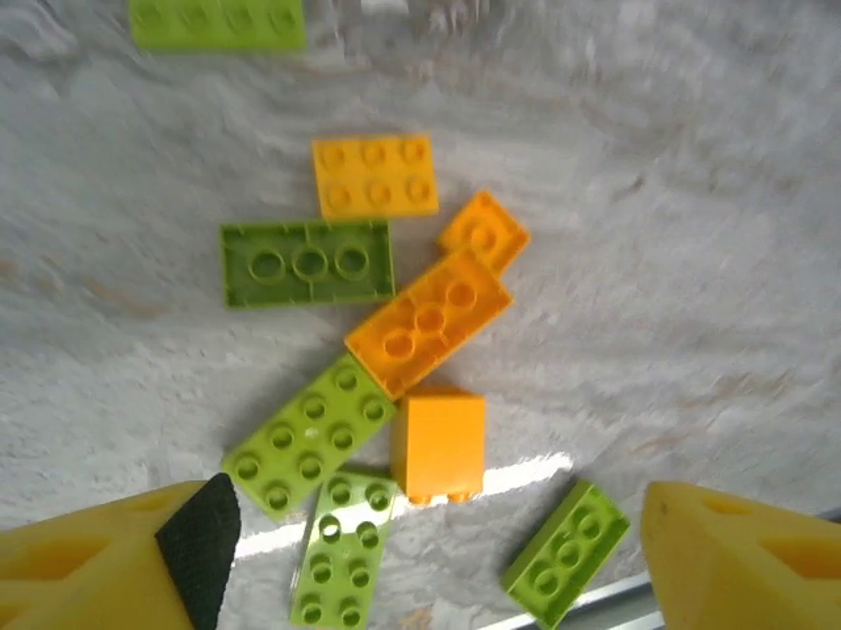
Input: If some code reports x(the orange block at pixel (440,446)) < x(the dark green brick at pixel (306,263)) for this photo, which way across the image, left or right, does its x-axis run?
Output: left
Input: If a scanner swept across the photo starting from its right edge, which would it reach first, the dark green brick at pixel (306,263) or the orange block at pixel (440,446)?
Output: the orange block
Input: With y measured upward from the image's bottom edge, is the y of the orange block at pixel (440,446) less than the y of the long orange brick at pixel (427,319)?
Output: yes
